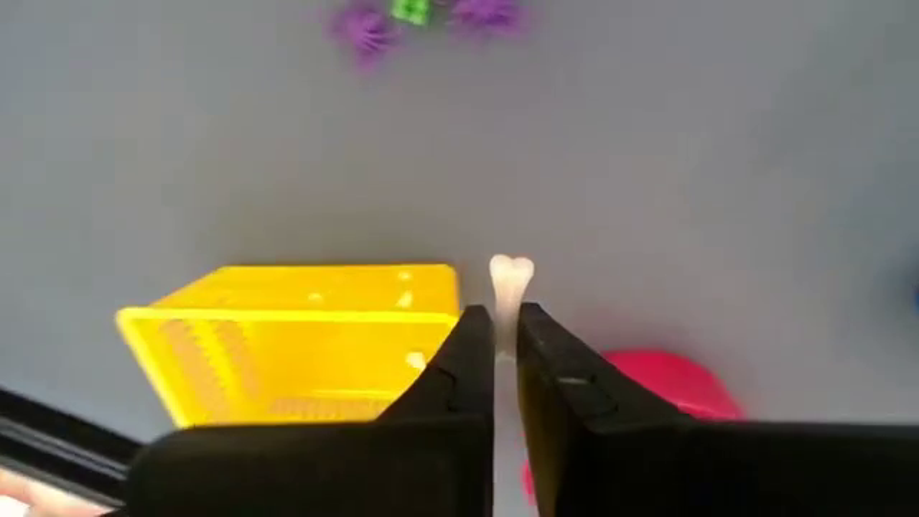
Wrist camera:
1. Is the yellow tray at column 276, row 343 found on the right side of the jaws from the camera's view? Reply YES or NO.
NO.
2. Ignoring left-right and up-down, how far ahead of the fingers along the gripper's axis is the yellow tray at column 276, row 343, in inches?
5.5
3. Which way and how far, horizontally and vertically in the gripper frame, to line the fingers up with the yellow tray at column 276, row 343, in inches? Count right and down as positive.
(-4.6, 3.4)
